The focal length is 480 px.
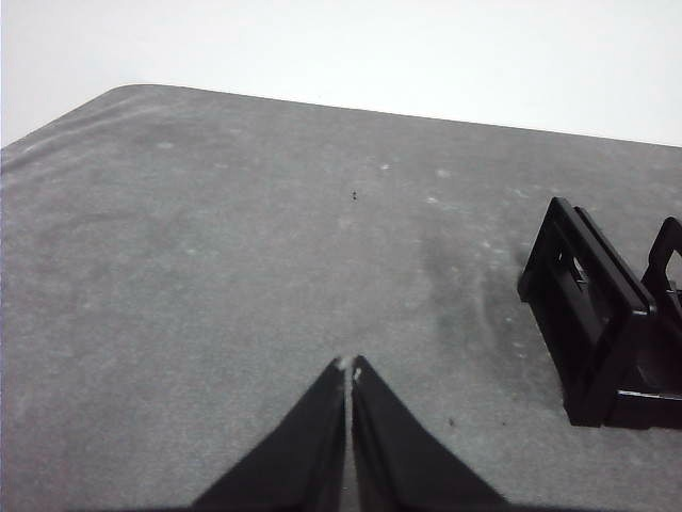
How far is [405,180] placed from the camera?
51.1cm

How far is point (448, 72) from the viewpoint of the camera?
0.660m

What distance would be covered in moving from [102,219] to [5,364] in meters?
0.158

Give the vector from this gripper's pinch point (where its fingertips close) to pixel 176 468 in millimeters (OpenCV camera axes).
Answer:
(-79, 66, 96)

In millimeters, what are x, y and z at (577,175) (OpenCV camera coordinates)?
(268, -95, 571)

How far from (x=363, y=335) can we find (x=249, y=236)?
0.457 feet

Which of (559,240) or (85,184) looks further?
(85,184)

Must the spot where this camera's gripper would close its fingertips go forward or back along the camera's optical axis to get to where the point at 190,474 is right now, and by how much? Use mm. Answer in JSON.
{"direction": "forward", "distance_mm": 95}

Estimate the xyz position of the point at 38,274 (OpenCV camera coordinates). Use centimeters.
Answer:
(-20.6, 1.2, 32.4)

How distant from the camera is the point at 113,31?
0.658 meters

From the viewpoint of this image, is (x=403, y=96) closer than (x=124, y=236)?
No

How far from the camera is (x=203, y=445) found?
0.231 metres

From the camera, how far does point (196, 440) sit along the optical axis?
23.3 centimetres

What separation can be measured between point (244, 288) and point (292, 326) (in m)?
0.051

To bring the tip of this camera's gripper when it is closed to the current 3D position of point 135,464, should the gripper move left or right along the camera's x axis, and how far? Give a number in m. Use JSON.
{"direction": "left", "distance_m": 0.097}

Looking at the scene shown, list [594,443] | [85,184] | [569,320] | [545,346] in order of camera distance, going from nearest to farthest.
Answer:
1. [594,443]
2. [569,320]
3. [545,346]
4. [85,184]

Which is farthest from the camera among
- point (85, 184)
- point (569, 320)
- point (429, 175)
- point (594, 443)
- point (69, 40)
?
point (69, 40)

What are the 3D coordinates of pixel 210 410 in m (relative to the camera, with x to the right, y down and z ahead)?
(-0.071, 0.078, 0.248)

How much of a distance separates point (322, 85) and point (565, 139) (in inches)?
13.73

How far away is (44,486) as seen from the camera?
207 millimetres

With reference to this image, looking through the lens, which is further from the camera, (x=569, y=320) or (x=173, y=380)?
(x=569, y=320)

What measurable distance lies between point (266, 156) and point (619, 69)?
0.484 metres

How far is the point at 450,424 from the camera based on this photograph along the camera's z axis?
0.255 metres

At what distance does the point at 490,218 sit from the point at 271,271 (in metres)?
0.224

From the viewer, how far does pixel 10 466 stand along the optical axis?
21.2cm

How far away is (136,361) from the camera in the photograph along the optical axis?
0.886 ft

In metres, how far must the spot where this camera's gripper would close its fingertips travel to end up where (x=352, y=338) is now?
0.179
